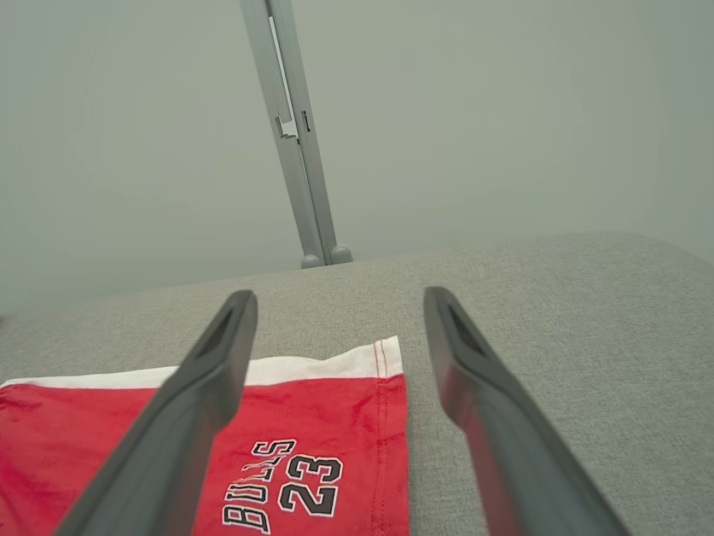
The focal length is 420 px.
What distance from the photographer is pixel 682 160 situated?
719 millimetres

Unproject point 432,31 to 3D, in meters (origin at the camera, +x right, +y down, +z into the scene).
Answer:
(0.112, -0.351, 0.624)

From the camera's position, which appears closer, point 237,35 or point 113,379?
point 113,379

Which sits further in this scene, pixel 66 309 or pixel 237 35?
pixel 237 35

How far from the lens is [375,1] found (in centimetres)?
60.5

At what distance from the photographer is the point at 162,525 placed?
54mm

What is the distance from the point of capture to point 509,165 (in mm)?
721

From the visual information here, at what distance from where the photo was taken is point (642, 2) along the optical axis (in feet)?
1.999

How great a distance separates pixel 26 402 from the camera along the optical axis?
0.861 ft

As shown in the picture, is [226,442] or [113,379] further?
[113,379]

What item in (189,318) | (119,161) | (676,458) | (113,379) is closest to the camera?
(676,458)

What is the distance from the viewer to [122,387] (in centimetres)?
28.4

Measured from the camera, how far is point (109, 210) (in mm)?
742

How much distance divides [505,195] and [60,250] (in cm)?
84.7

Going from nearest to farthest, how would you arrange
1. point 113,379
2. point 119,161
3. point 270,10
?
point 113,379 → point 270,10 → point 119,161

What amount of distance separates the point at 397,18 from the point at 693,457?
2.029 ft

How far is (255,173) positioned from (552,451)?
70.7 centimetres

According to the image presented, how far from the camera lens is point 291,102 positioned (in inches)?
26.40

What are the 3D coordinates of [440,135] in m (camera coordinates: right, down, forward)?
(0.137, -0.217, 0.696)

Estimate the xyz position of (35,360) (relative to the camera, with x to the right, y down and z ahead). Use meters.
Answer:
(-0.317, 0.092, 0.385)

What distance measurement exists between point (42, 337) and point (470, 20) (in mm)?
698

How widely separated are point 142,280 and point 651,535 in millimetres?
840

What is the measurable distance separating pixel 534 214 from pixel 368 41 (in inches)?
16.06
